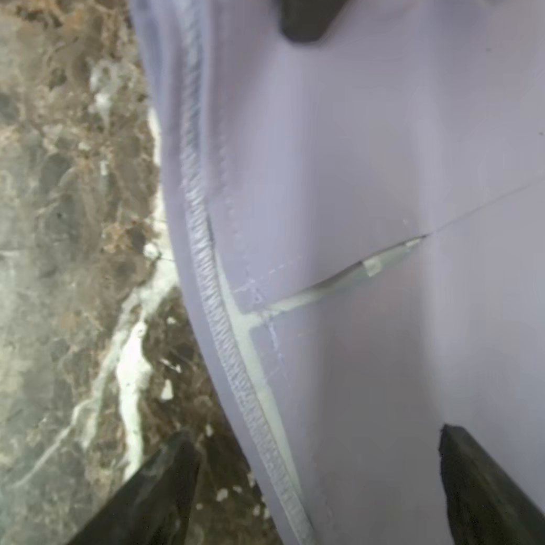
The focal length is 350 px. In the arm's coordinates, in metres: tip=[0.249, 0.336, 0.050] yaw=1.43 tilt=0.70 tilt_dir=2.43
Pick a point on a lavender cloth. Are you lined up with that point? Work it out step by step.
Lavender cloth: at (533, 121)
Where the gripper would land if lowered straight down: (279, 409)
Error right in the picture ≈ 0.119 m
Error up in the picture ≈ 0.115 m
Picture right, in the arm's axes = (cos(yaw), sin(yaw)) = (cos(1.43), sin(1.43)) = (0.140, 0.990)
Picture up, in the arm's axes = (-sin(yaw), cos(yaw)) = (-0.990, 0.140)
Move = error right * picture right + error up * picture up = 0.119 * (0.140, 0.990) + 0.115 * (-0.990, 0.140) = (-0.097, 0.134) m
New position = tip + move = (0.249, 0.336) + (-0.097, 0.134) = (0.152, 0.470) m
Length of the move = sqrt((-0.097)^2 + 0.134^2) = 0.165 m
Lined up (within 0.02 m)? 0.165 >= 0.02, so no
